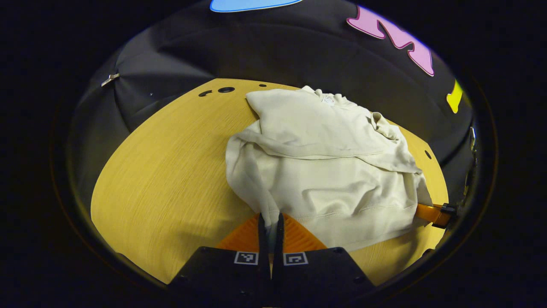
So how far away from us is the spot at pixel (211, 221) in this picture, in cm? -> Roughly 13.5 cm
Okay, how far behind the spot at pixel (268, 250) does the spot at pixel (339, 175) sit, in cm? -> Roughly 11.9 cm
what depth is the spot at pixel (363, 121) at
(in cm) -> Roughly 29.0 cm
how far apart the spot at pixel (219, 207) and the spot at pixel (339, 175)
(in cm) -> Roughly 17.8 cm
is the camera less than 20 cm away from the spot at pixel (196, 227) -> Yes
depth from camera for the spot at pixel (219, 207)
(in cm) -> Roughly 14.9 cm
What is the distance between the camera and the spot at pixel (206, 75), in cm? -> Roughly 44.5 cm
